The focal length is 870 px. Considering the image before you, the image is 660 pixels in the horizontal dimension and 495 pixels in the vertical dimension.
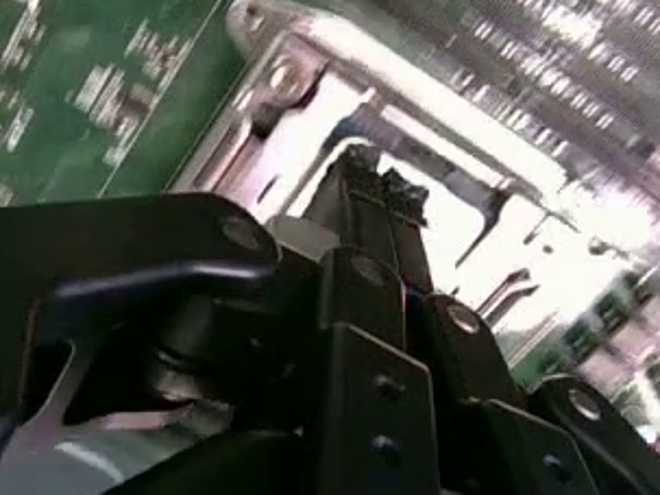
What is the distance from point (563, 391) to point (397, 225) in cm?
3.9

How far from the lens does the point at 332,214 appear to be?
5.73 inches

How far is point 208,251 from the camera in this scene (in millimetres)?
110

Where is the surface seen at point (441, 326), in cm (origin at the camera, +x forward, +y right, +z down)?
(12.0, 1.5, 1.1)

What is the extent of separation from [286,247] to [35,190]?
0.306 feet

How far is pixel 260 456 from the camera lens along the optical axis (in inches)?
3.29

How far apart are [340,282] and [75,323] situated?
3.8 centimetres

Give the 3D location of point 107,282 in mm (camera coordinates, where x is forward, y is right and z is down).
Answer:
(93, -24, 4)

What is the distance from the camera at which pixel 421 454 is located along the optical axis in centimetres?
8.4

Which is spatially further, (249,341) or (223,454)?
(249,341)

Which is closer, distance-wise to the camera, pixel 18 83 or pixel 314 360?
pixel 314 360

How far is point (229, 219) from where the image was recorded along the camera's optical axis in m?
0.117

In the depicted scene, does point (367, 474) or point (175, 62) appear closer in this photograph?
point (367, 474)

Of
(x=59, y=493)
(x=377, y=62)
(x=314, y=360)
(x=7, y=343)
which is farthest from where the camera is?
(x=59, y=493)

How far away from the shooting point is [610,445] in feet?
0.363

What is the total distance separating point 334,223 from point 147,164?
64mm

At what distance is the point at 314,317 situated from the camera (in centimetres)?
11.0

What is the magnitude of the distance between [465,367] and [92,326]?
1.86 inches

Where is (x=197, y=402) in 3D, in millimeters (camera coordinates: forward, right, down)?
(110, -17, 20)

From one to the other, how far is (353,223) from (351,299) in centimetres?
2.6

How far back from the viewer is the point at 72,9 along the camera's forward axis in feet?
0.568

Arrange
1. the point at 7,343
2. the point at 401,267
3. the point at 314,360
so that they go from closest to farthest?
1. the point at 7,343
2. the point at 314,360
3. the point at 401,267

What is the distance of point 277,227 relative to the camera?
0.134 m
